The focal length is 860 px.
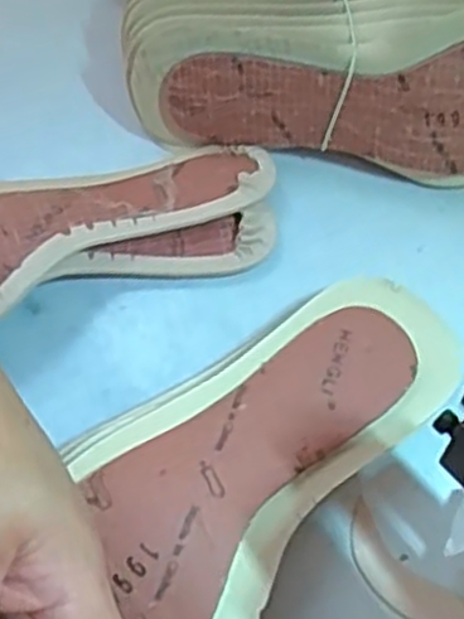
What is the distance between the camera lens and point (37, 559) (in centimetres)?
25.5

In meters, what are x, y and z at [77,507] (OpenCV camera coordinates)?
(-0.045, 0.057, 0.263)

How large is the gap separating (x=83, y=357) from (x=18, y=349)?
3.5 centimetres

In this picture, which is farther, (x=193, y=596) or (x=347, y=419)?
(x=347, y=419)

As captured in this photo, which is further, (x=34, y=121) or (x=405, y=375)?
(x=34, y=121)

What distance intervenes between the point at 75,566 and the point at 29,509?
2.2 cm

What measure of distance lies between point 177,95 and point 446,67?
0.480 feet

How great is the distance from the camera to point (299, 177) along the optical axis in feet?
1.594

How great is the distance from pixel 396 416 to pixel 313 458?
4.5 cm

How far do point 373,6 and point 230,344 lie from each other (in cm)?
19.4

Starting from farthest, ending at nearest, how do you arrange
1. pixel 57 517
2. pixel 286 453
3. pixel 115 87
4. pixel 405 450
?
pixel 115 87, pixel 405 450, pixel 286 453, pixel 57 517

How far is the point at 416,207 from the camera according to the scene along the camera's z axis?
1.583 feet

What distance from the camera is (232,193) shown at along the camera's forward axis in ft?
1.523

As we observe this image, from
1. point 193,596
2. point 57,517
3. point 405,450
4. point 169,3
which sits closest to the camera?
point 57,517

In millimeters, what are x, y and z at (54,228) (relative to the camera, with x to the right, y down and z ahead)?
(-89, -42, 443)

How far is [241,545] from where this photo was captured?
35.3cm

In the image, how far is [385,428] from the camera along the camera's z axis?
392 mm

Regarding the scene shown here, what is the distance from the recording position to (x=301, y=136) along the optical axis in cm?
47.0

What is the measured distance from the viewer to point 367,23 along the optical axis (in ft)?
1.435

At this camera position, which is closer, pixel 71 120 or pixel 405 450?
pixel 405 450

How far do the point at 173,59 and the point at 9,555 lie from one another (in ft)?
0.954

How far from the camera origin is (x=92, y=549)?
264mm

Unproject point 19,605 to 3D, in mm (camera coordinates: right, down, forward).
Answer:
(-59, 83, 257)
